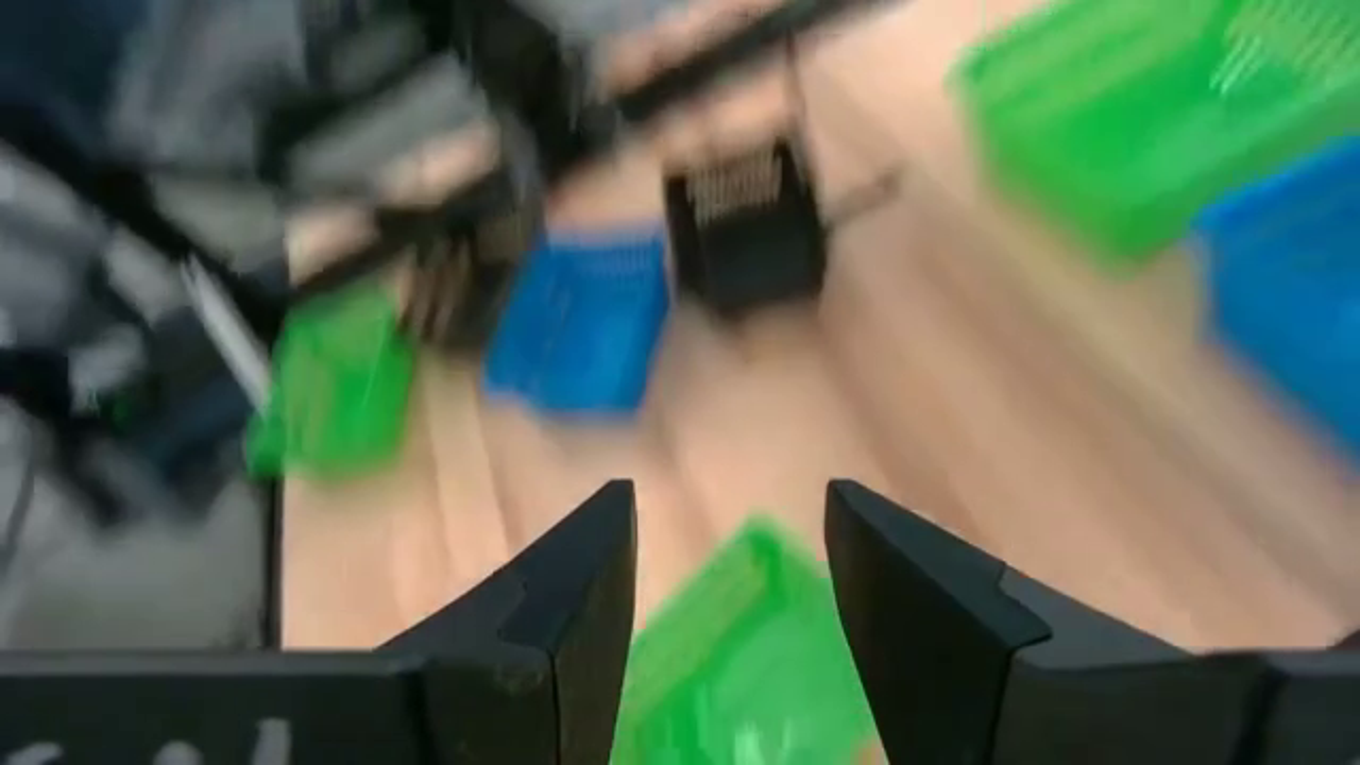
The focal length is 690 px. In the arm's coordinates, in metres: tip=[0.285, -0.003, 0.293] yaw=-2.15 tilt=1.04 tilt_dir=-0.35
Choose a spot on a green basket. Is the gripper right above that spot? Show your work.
Green basket: pixel (732, 651)
Going straight down, the gripper lands: below the image
Error right in the image ≈ -0.090 m
Error up in the image ≈ 0.066 m
Image right, in the arm's axes = (cos(yaw), sin(yaw)) = (cos(-2.15), sin(-2.15)) = (-0.547, -0.837)
Image up, in the arm's axes = (-sin(yaw), cos(yaw)) = (0.837, -0.547)
Move = error right · image right + error up · image up = -0.090 · (-0.547, -0.837) + 0.066 · (0.837, -0.547) = (0.104, 0.039) m
Goal = tip + move = (0.285, -0.003) + (0.104, 0.039) = (0.389, 0.036) m
Length of the move = √(0.104² + 0.039²) = 0.111 m
Lined up (within 0.02 m)? 0.111 ≥ 0.02, so no
